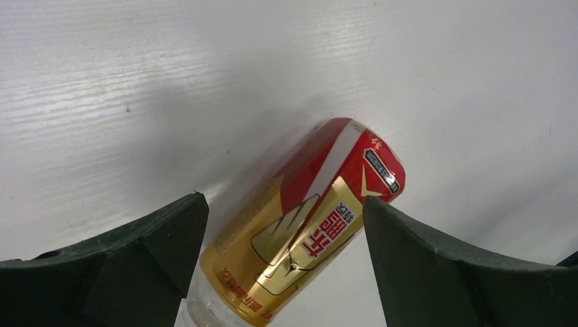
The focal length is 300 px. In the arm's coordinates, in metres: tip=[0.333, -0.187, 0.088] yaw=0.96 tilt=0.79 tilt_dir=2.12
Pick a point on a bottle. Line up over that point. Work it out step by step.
Bottle: at (294, 227)
Where the gripper would land: (247, 170)
Gap right in the image: about 0.014 m
Gap up in the image: about -0.025 m
Image right, in the arm's axes = (cos(yaw), sin(yaw)) = (cos(0.96), sin(0.96)) = (0.574, 0.819)
Image up, in the arm's axes = (-sin(yaw), cos(yaw)) = (-0.819, 0.574)
Move = gap right * image right + gap up * image up = 0.014 * (0.574, 0.819) + (-0.025) * (-0.819, 0.574) = (0.029, -0.003) m
Target = tip + move = (0.333, -0.187) + (0.029, -0.003) = (0.362, -0.190) m
Distance to move = sqrt(0.029^2 + (-0.003)^2) = 0.029 m
Lined up to begin with (within 0.02 m)? 0.029 >= 0.02, so no
